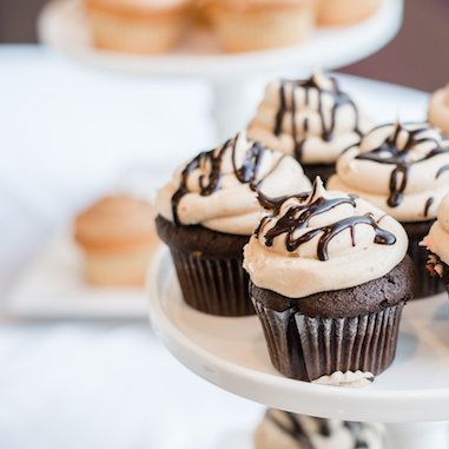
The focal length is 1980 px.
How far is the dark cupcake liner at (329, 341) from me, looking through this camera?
84.8 centimeters
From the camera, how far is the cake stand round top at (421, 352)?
87.8 centimeters
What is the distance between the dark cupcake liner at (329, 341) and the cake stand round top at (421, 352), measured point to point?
5.1 centimeters
